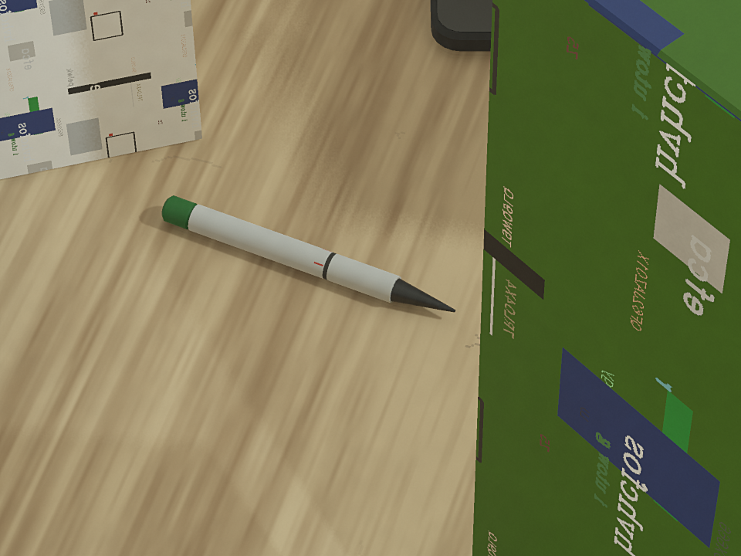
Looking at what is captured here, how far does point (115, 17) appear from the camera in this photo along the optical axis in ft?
2.550

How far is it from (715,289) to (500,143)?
0.184ft

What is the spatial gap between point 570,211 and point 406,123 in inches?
12.85

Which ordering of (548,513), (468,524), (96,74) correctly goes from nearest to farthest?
(548,513) → (468,524) → (96,74)

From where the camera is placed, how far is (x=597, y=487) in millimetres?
560

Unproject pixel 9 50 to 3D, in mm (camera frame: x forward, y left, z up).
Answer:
(776, 103, 65)

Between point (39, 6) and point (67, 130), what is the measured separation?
0.053m

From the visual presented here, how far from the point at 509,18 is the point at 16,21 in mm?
309

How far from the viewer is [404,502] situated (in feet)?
2.434

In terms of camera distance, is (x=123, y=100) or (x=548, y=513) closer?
(x=548, y=513)

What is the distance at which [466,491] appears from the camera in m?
0.744

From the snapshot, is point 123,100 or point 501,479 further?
point 123,100

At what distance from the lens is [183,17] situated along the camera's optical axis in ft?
2.573

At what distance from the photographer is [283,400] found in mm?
764

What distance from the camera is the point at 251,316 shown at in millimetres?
783

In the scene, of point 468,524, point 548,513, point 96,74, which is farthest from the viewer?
point 96,74

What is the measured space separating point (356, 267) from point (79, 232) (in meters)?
0.086

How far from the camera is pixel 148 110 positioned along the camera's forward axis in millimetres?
810

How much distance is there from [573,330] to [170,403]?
0.832 ft

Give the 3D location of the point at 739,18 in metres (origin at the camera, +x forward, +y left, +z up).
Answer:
(0.460, -0.063, 0.044)

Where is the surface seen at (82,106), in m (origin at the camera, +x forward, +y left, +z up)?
(0.802, 0.085, 0.051)

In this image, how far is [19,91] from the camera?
0.790 metres

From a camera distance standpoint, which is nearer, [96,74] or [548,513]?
[548,513]
